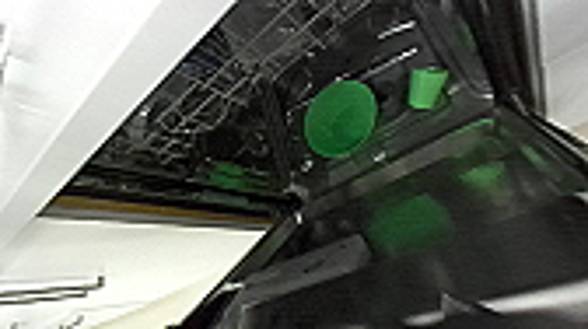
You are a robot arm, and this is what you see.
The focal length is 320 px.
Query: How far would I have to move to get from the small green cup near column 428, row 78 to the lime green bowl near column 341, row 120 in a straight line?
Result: 0.20 m.
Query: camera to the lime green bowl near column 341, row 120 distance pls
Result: 0.73 m.
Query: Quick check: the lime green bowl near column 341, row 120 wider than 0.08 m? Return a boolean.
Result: True
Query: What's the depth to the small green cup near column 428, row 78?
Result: 0.63 m.
